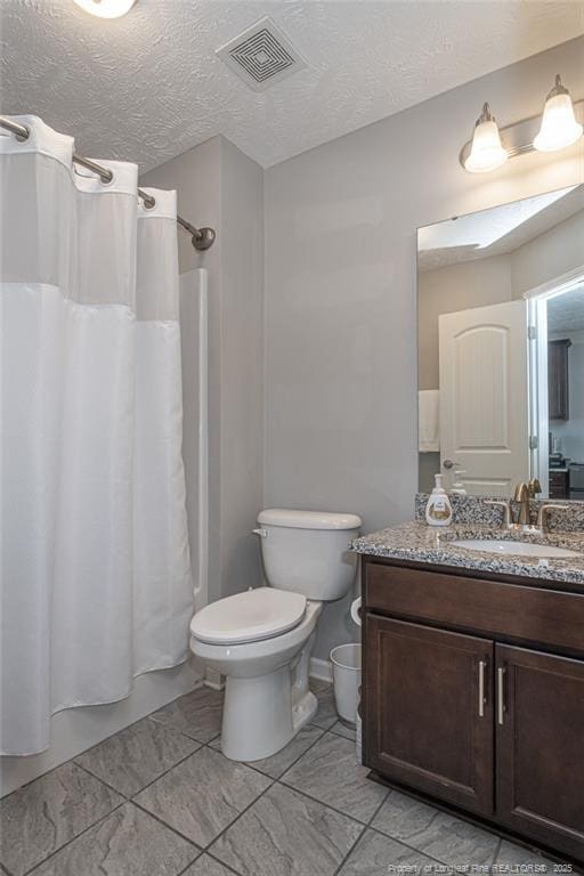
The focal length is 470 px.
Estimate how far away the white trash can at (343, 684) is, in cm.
178.7
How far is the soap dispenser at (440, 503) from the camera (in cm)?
169.0
